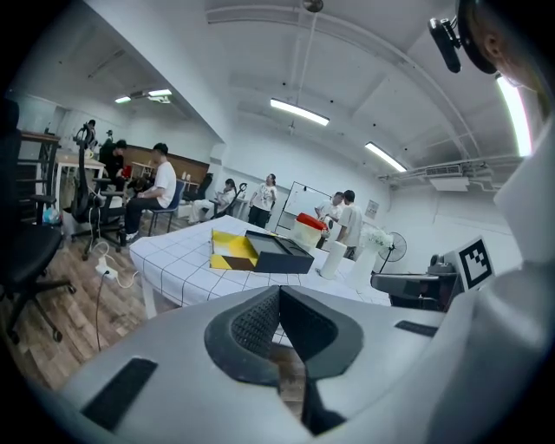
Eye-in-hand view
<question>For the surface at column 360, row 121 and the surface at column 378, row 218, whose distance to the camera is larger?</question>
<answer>the surface at column 378, row 218</answer>
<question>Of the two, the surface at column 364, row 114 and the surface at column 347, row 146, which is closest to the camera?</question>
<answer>the surface at column 364, row 114</answer>
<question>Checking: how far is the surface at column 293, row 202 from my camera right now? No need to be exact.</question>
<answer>3.7 m</answer>
